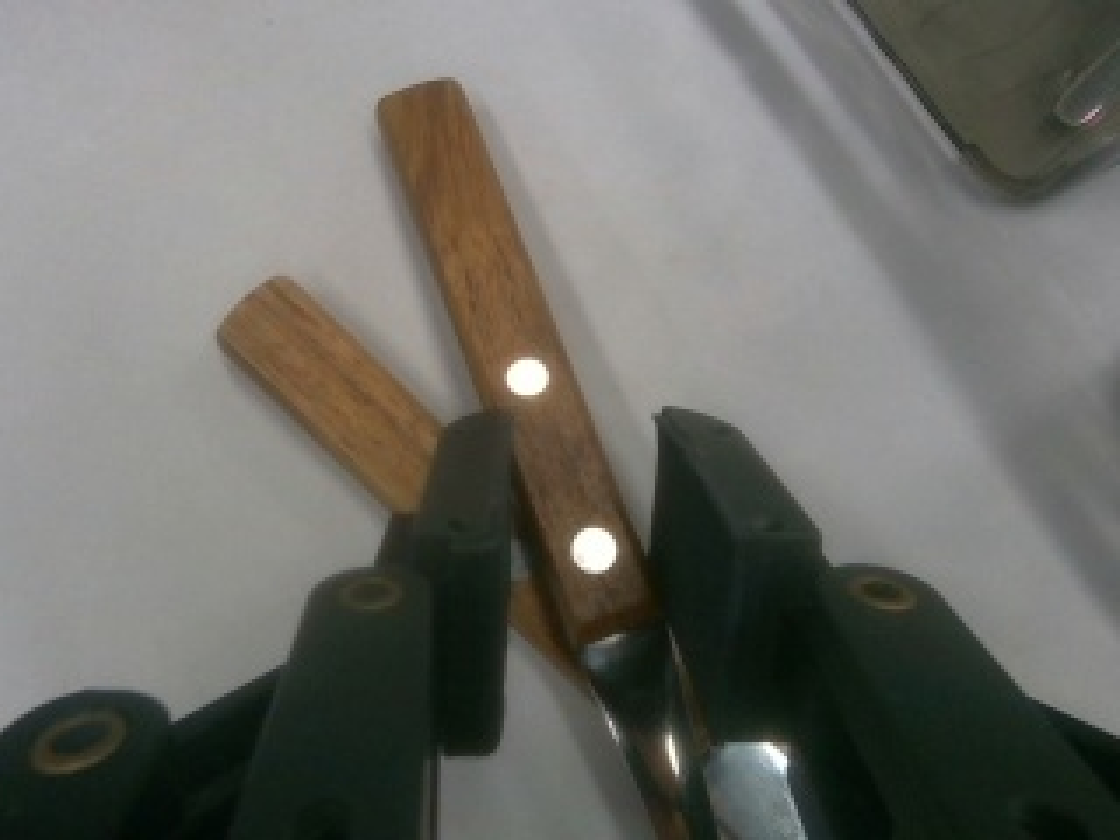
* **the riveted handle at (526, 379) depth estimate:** 11 cm.
